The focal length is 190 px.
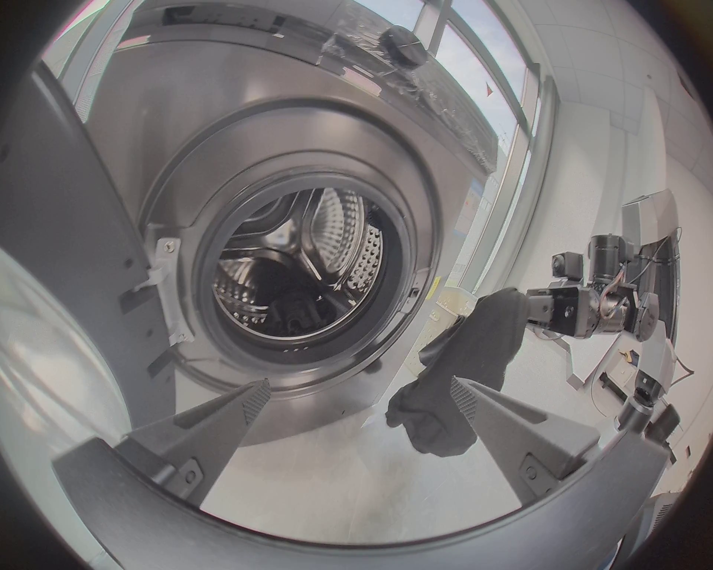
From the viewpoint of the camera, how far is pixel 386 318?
36.3 cm

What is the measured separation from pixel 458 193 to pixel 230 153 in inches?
12.81

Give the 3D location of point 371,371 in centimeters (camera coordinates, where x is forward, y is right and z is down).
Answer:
(43.7, 3.7, 20.9)

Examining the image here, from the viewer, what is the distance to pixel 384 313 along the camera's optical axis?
35.9 cm

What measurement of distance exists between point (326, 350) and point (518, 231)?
2.161 meters

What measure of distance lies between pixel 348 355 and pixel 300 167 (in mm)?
316

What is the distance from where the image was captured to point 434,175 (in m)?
0.244

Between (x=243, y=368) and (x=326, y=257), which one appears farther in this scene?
(x=326, y=257)

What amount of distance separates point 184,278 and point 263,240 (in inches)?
12.23

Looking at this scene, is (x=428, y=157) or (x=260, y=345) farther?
(x=260, y=345)

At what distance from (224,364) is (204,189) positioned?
23.2 centimetres

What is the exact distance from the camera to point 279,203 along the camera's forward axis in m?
0.424

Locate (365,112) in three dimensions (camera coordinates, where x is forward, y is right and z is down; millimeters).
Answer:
(161, 10, -182)

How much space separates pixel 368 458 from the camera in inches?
15.54

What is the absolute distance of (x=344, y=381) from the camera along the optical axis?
401 mm

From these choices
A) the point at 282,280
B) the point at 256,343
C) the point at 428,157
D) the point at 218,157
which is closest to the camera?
the point at 218,157

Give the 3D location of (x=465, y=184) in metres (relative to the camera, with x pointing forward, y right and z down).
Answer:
(0.285, 0.189, -0.174)

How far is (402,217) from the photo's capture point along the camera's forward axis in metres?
0.261

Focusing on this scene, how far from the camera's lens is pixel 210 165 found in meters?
0.128

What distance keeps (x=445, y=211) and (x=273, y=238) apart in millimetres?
393

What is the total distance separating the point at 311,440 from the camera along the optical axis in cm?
41.7

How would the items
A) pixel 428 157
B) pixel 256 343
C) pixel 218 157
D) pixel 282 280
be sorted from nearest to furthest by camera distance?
pixel 218 157 → pixel 428 157 → pixel 256 343 → pixel 282 280

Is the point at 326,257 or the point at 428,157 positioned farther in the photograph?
the point at 326,257
